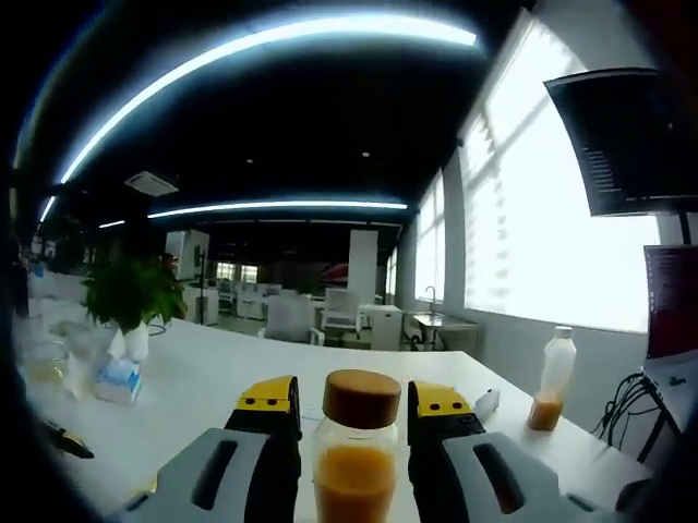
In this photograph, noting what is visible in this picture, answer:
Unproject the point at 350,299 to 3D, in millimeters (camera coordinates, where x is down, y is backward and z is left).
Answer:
(402, -3135, 130)

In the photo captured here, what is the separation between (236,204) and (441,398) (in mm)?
4646

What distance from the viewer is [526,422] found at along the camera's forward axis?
0.318m

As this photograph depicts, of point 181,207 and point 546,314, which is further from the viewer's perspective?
point 181,207

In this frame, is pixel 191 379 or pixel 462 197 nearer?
pixel 191 379

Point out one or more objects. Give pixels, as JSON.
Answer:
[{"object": "brown-capped bottle", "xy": [357, 458]}, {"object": "plant", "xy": [131, 294]}, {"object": "tissue pack", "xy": [115, 378]}]

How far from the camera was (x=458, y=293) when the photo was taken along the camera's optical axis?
7.293 ft

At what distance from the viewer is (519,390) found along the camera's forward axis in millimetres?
479

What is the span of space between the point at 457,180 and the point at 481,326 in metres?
1.669

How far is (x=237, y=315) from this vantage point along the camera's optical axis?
439.4 centimetres

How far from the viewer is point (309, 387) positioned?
551mm

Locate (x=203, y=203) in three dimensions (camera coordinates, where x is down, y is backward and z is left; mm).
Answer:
(-1323, -3697, 3119)

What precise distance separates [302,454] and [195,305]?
4.456 metres

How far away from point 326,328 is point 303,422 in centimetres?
259.3

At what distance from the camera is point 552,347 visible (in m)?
0.321

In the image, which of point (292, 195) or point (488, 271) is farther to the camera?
point (292, 195)

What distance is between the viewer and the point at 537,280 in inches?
41.26

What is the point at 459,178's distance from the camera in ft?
7.604
